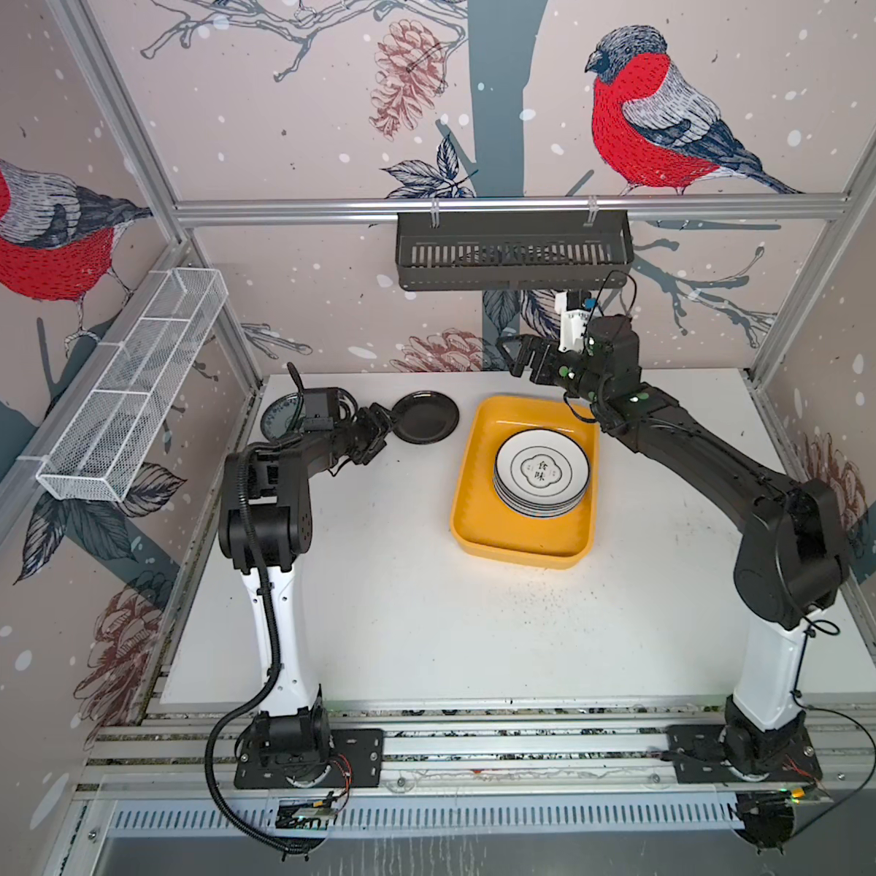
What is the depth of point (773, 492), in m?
0.529
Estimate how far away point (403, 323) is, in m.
1.171
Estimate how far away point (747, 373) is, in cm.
125.6
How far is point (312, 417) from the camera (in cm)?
89.9
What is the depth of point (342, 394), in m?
0.939
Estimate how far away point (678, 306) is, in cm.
113.6
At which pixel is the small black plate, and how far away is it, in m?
(422, 417), 1.134 m
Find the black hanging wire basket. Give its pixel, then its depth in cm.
(437, 250), 95.2 cm
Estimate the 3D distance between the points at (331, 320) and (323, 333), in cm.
4.8
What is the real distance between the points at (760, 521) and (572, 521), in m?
0.504
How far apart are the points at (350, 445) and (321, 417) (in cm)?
8.3
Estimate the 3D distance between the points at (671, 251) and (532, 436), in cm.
45.5
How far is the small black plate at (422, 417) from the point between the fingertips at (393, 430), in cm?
7.3
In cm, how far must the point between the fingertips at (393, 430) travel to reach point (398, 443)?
2.9
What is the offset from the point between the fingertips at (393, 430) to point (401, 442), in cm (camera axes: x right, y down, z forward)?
1.6, 2.6, 0.3
